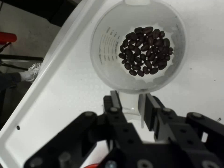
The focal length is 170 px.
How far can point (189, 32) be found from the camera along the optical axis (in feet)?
0.915

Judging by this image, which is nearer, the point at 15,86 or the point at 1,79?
the point at 1,79

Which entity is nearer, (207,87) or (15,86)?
(207,87)

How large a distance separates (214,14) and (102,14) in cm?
17.9

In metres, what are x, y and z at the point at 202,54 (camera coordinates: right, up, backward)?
(0.138, 0.046, -0.276)

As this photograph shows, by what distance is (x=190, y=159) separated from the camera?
0.078 metres

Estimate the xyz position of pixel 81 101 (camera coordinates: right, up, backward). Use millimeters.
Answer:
(-65, -37, -357)

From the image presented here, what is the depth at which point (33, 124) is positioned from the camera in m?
0.409

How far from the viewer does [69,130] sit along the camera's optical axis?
103 millimetres

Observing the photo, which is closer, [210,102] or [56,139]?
[56,139]

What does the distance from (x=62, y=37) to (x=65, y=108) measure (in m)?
0.155

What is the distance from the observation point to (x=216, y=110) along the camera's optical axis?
278 millimetres

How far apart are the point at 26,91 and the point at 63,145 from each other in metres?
1.495

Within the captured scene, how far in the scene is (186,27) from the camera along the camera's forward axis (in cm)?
28.0

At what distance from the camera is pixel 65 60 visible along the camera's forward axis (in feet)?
1.167

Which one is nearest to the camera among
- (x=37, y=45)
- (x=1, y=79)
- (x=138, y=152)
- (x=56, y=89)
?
(x=138, y=152)

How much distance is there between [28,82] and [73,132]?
1.440 metres

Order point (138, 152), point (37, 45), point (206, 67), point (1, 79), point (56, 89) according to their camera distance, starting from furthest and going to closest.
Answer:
1. point (37, 45)
2. point (1, 79)
3. point (56, 89)
4. point (206, 67)
5. point (138, 152)

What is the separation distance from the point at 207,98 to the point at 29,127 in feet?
1.280

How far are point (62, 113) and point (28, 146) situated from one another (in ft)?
0.483

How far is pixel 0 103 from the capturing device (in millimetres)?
1392

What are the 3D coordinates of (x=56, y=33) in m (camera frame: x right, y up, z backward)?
(-0.434, 0.390, -1.300)

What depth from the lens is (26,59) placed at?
0.373m
